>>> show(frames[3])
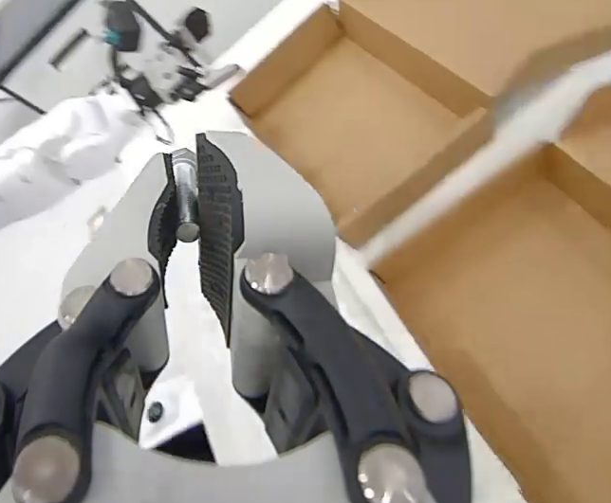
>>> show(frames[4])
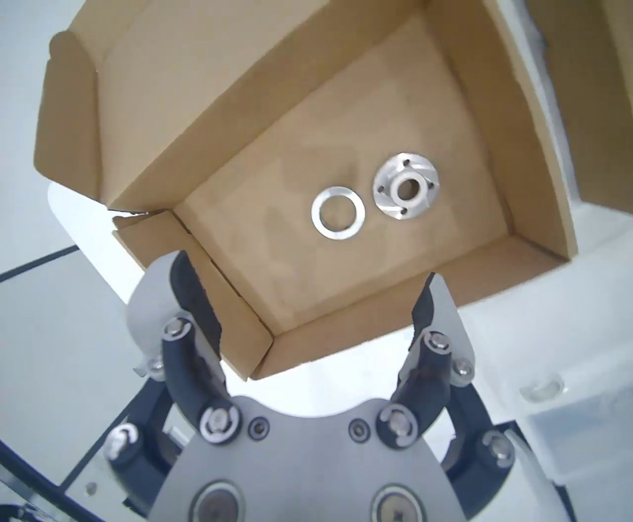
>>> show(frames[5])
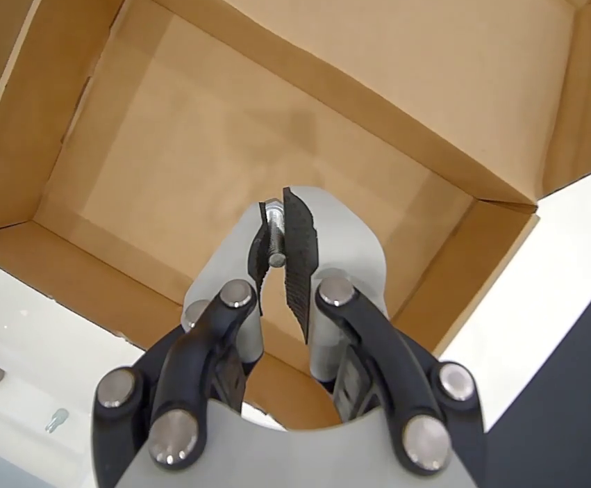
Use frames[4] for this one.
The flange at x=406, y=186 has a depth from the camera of 20.5 cm.
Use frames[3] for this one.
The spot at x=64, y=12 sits 84.7 cm from the camera.
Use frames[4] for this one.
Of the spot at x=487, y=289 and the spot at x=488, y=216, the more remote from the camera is the spot at x=488, y=216.
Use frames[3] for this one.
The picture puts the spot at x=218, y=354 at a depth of 62.7 cm.
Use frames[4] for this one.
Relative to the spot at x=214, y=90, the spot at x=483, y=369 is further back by 12.6 cm.
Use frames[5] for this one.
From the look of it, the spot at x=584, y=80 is 20.4 cm from the camera.
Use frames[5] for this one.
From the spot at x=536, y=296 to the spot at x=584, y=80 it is 17.4 cm.
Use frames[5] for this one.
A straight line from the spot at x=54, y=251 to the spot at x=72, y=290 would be 4.5 cm long.
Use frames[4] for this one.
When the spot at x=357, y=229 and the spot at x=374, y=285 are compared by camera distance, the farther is the spot at x=374, y=285.
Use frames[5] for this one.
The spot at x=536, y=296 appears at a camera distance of 27.9 cm.
